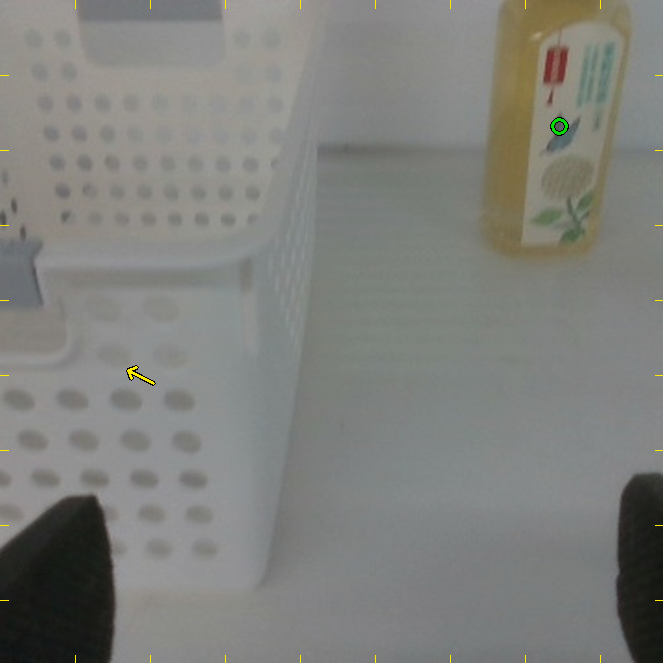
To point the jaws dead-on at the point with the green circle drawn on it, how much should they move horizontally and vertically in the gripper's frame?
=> Right 10.7 cm and up 1.6 cm.
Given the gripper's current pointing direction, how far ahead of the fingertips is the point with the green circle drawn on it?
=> 34.4 cm.
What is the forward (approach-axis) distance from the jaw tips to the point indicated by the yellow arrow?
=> 9.9 cm.
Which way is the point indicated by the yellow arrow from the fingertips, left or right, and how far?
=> Left 6.1 cm.
